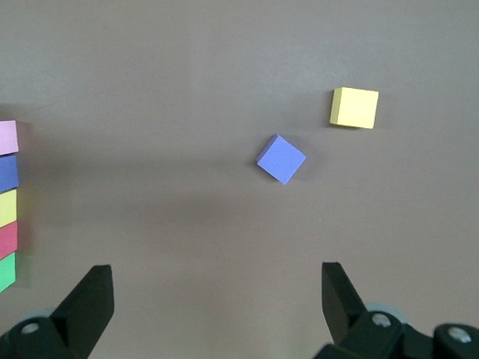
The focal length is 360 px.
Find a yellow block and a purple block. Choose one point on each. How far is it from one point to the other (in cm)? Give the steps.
Yellow block: at (353, 104), depth ≈ 58.1 cm
Purple block: at (280, 157), depth ≈ 59.5 cm
Difference in the image plane ≈ 14.8 cm
Depth difference = 59.5 - 58.1 = 1.4 cm
Straight-line distance = √(difference in the image plane² + depth difference²) = √(14.8² + 1.4²) = 14.9 cm
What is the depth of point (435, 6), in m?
0.62
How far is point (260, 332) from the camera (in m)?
0.69
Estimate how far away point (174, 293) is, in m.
0.69
